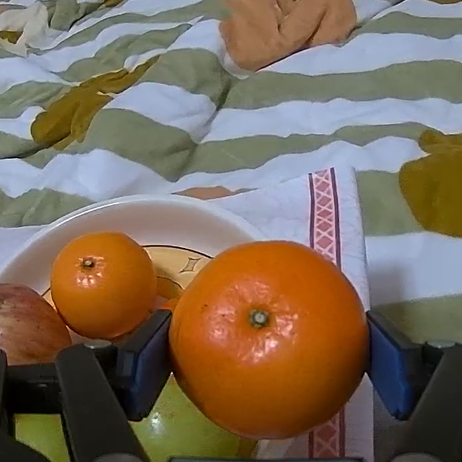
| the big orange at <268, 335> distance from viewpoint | 11.4 cm. |
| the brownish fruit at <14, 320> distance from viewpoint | 21.2 cm. |
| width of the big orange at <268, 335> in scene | 4.9 cm. |
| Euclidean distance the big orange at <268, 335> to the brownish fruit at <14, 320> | 15.5 cm. |
